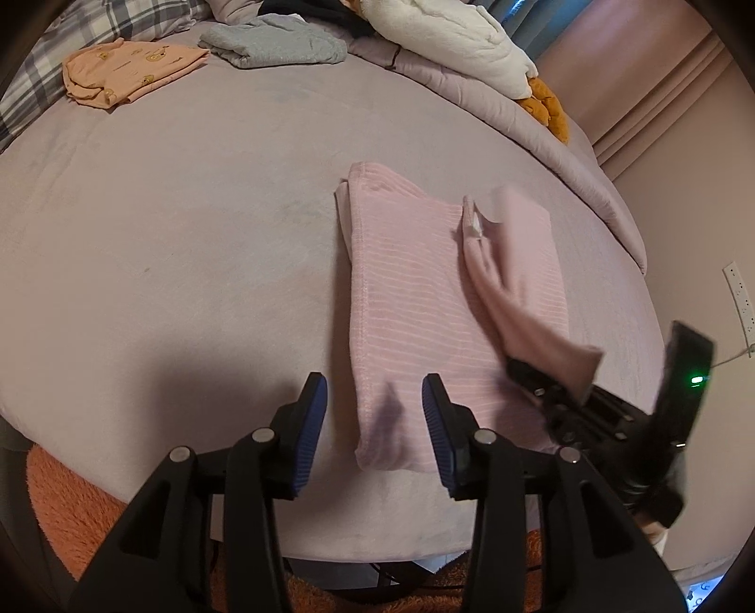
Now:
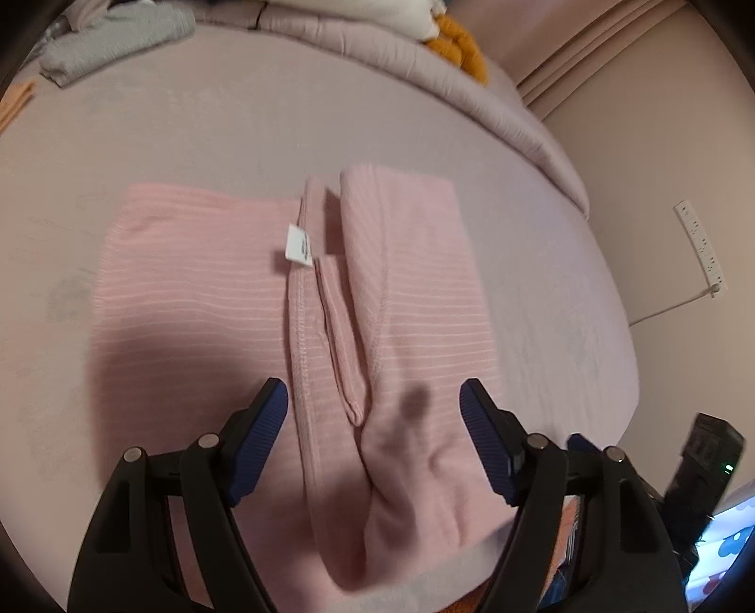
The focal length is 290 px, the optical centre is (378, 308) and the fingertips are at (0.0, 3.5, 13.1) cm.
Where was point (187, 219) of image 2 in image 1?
[399, 195]
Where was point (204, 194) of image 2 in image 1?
[409, 184]
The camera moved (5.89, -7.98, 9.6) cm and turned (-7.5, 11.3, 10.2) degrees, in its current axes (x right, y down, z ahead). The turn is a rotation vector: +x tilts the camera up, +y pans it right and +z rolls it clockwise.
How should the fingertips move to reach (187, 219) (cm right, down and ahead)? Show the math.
Same point in image 1: (399, 195)
Lens distortion: too large to triangulate
Estimated depth ≈ 12.8 cm
Right of the camera ≈ -10.4 cm
Down from the camera ≈ -4.8 cm
Offset = (right, down, depth) − fingertips = (-10.4, -4.8, 12.8) − (0.0, 3.5, 13.1) = (-10.4, -8.3, -0.3) cm
Is that point where the fingertips would close? no
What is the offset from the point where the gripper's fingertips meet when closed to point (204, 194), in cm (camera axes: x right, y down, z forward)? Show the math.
Same point in image 1: (409, 184)
Lens distortion: too large to triangulate
Estimated depth ≈ 13.7 cm
Right of the camera ≈ -10.1 cm
Down from the camera ≈ -6.6 cm
Offset = (right, down, depth) − fingertips = (-10.1, -6.6, 13.7) − (0.0, 3.5, 13.1) = (-10.1, -10.1, 0.6) cm
Is that point where the fingertips would close? no
